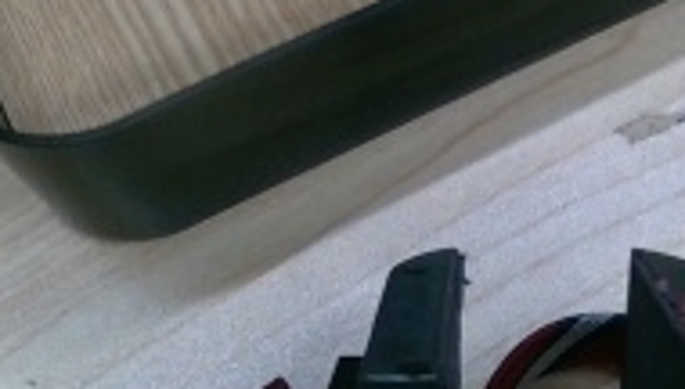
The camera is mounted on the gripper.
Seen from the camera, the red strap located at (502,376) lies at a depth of 10.7 centimeters.
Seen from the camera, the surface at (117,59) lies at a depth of 14.5 centimeters.
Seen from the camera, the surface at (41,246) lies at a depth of 13.9 centimeters.
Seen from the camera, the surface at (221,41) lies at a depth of 14.5 centimeters.
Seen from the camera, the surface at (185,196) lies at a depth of 13.0 centimeters.
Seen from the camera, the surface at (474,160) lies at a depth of 13.9 centimeters.
